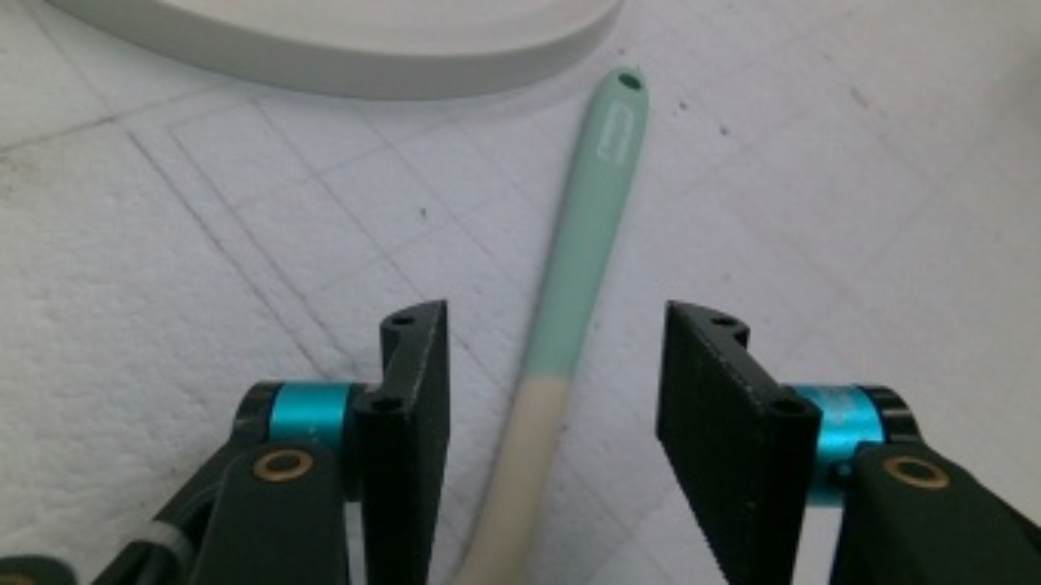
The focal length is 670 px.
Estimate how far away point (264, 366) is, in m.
0.12
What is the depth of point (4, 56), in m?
0.13
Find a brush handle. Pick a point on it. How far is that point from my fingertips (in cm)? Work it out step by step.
Where the fingertips would meet: pixel (550, 370), depth: about 11.4 cm
Brush handle: pixel (607, 151), depth: about 16.7 cm
Forward = object depth - fingertip depth = 16.7 - 11.4 = 5.3 cm
Right of the fingertips: about 1.9 cm
Down from the fingertips: about -5.1 cm
Total distance = sqrt(forward^2 + right^2 + down^2) = sqrt(5.3^2 + 1.9^2 + (-5.1)^2) = 7.6 cm
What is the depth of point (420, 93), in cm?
16.1
